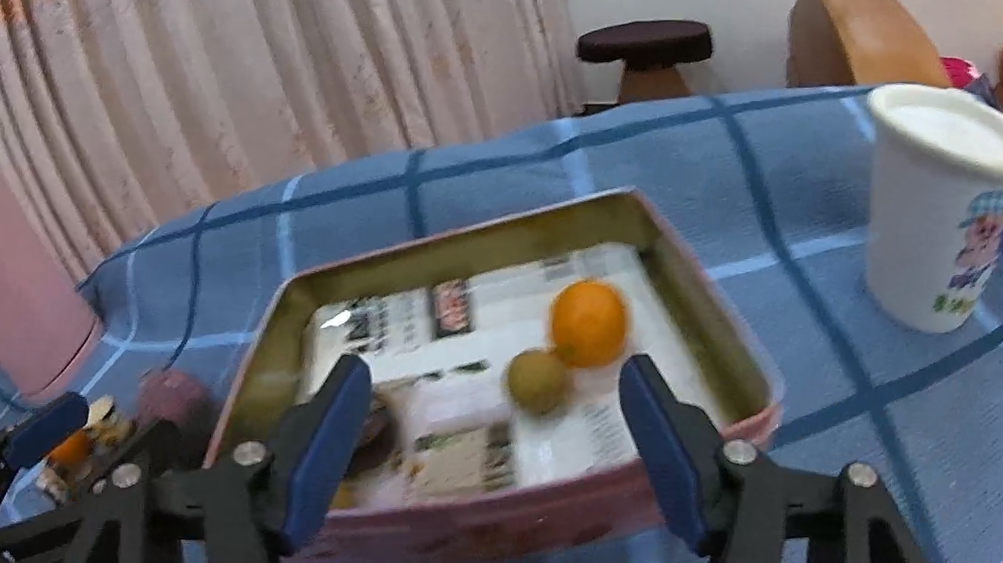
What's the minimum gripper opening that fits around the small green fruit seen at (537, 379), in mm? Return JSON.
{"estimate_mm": 28}
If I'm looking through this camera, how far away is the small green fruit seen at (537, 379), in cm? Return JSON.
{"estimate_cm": 17.1}
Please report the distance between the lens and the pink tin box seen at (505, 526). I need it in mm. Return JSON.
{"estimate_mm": 114}
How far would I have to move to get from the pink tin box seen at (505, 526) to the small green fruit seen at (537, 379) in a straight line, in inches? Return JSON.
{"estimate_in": 2.6}
